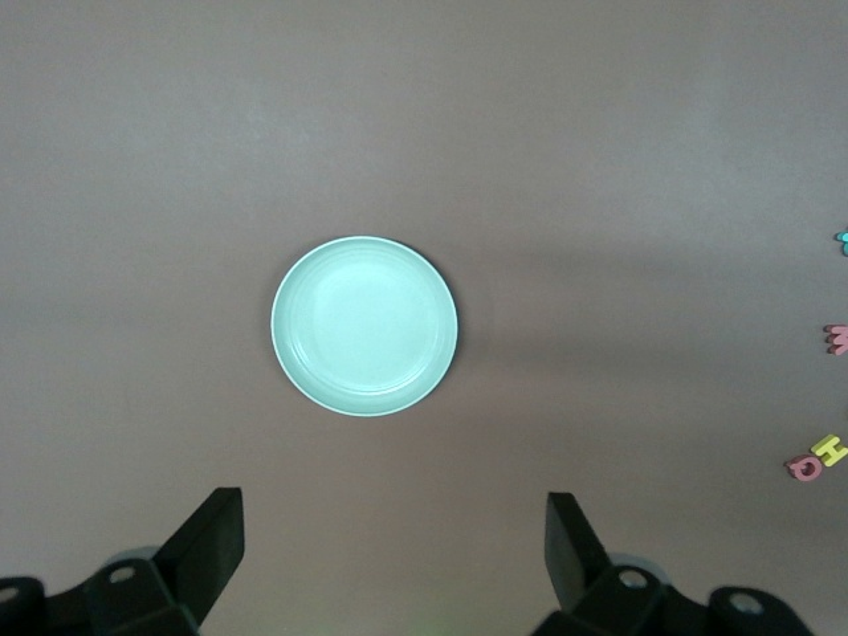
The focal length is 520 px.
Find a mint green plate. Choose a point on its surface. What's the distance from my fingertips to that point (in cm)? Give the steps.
Where the fingertips would meet: pixel (395, 518), depth ≈ 16.4 cm
Mint green plate: pixel (363, 314), depth ≈ 56.7 cm
Forward = object depth − fingertip depth = 56.7 − 16.4 = 40.3 cm
Right of the fingertips ≈ -6.1 cm
Down from the fingertips ≈ -7.2 cm
Total distance = √(forward² + right² + down²) = √(40.3² + (-6.1)² + (-7.2)²) = 41.4 cm
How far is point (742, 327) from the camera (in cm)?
58.5
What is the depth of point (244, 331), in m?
0.573
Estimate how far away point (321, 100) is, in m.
0.518
